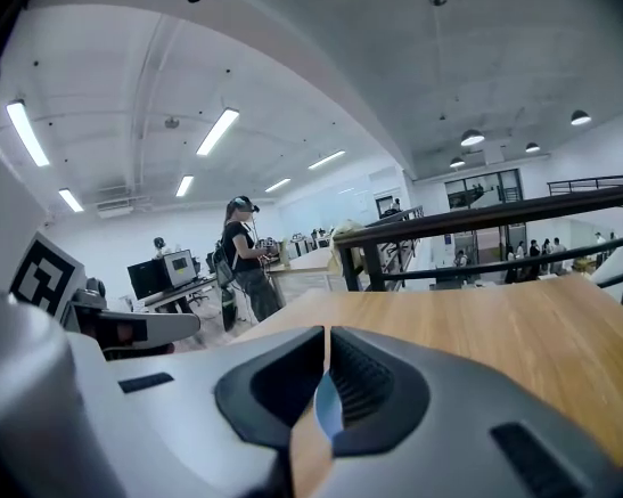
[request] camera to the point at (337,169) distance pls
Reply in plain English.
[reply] The distance between the lens and the point at (337,169) is 5.11 meters.
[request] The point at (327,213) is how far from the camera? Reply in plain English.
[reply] The point at (327,213) is at a depth of 5.51 meters.
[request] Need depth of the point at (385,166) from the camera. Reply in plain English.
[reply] The distance from the camera to the point at (385,166) is 4.37 meters.
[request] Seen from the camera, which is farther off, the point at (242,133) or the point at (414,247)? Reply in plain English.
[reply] Looking at the point at (242,133) and the point at (414,247), the one further back is the point at (242,133).
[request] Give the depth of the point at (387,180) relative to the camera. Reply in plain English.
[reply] The distance between the lens and the point at (387,180) is 4.49 meters.
